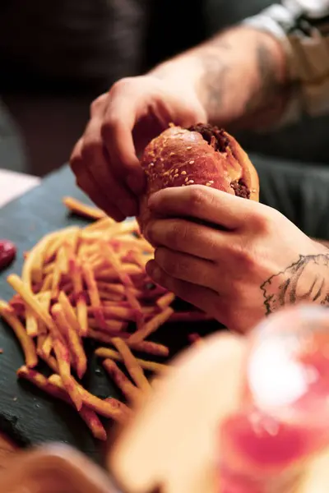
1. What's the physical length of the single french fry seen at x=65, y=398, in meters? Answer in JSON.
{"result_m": 0.081}
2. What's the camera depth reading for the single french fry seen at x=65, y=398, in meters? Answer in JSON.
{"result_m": 0.638}
